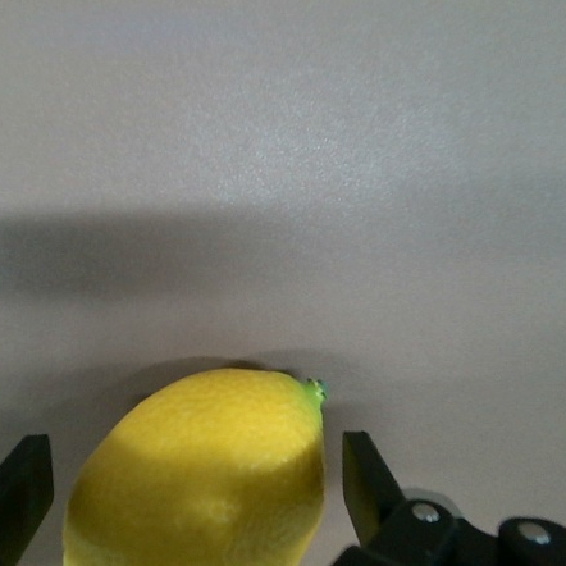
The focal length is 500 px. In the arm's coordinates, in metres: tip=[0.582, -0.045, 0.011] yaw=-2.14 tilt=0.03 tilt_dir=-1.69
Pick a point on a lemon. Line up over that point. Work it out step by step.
Lemon: pixel (199, 470)
Where the gripper would land: (198, 441)
Gap right in the picture: about 0.001 m
Gap up in the picture: about 0.010 m (as if seen from straight overhead; perspective puts the point's pixel below the landing spot)
Picture right, in the arm's axes = (cos(yaw), sin(yaw)) = (cos(-2.14), sin(-2.14)) = (-0.539, -0.842)
Picture up, in the arm's axes = (-sin(yaw), cos(yaw)) = (0.842, -0.539)
Move = gap right * picture right + gap up * picture up = 0.001 * (-0.539, -0.842) + 0.010 * (0.842, -0.539) = (0.008, -0.006) m
New position = tip + move = (0.582, -0.045) + (0.008, -0.006) = (0.590, -0.051) m
Distance to move = sqrt(0.008^2 + (-0.006)^2) = 0.010 m
Lined up before moving (within 0.02 m)? 0.010 < 0.02, so yes
